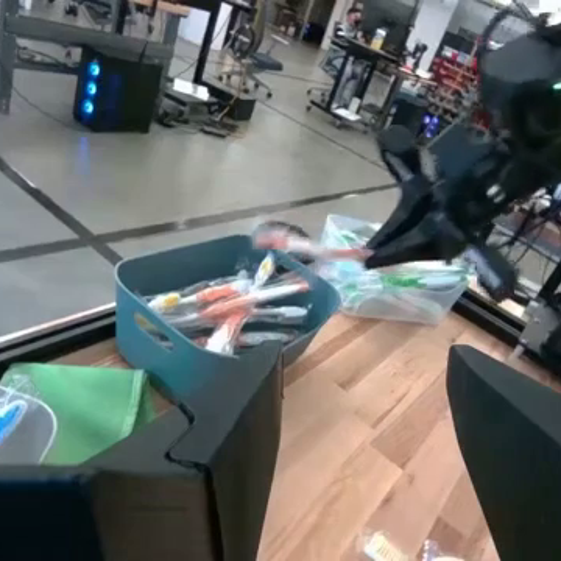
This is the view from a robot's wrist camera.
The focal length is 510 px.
To center the green cloth seen at (94, 398) on the tool axis, the gripper moves 17.8 cm left and 15.3 cm down.
To center the blue-and-white toothbrush seen at (0, 423) on the tool axis, the gripper moves 17.7 cm left and 10.3 cm down.
Relative to my fingers, the teal bin seen at (156, 273) is on my left.
The approach depth from the fingertips to the blue-and-white toothbrush seen at (0, 423) is about 12.5 cm.
